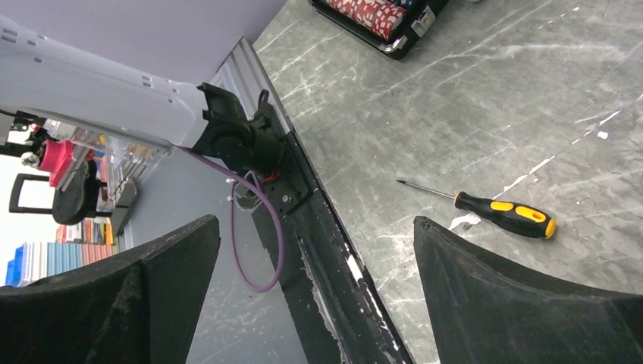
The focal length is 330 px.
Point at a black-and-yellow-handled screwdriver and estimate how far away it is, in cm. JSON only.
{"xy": [521, 219], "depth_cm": 27.5}
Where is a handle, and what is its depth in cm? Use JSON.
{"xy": [23, 177], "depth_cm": 153.6}
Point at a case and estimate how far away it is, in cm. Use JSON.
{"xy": [403, 36], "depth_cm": 38.1}
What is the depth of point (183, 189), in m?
0.671
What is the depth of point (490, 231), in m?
0.310
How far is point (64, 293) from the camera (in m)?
0.063
